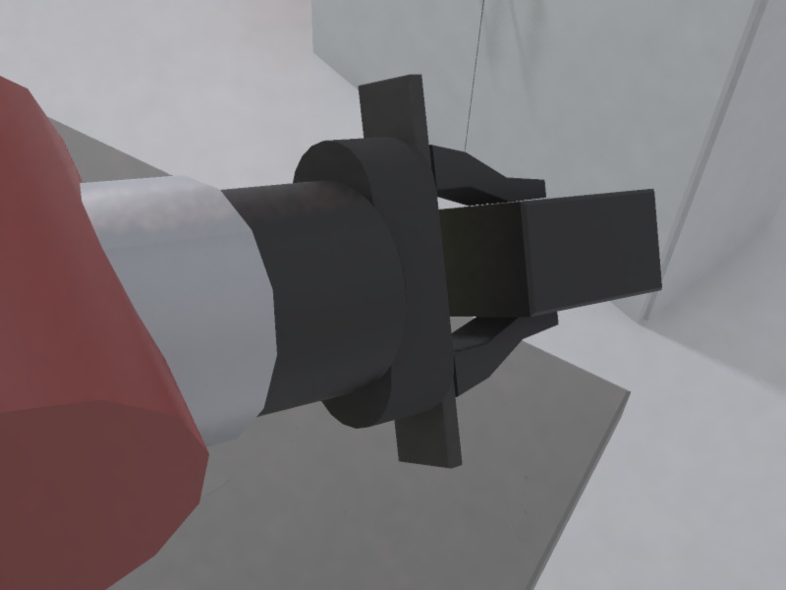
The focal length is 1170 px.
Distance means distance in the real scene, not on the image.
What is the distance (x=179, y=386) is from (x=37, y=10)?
6.227 ft

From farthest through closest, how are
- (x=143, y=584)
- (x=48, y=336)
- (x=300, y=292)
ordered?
(x=143, y=584) → (x=300, y=292) → (x=48, y=336)

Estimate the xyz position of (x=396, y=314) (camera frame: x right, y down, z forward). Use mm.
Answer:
(1, 5, 319)

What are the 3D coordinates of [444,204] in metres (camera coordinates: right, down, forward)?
(0.079, -0.139, 1.793)

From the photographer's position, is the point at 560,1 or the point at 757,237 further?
the point at 757,237

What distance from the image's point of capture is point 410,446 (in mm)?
370

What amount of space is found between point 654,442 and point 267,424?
3.614 feet

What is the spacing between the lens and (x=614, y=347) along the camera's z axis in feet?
5.419

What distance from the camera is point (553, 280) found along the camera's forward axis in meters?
0.373

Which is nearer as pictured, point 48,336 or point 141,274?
point 48,336

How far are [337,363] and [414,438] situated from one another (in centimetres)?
6.7

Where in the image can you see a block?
[550,253]

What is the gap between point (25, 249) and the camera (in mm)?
235

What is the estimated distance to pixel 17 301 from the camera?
22.4cm

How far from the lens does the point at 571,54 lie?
146.4cm

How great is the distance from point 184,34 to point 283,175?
1.181 feet

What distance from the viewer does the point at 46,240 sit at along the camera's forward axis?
241 mm

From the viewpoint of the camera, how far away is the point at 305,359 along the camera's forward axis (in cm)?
30.1
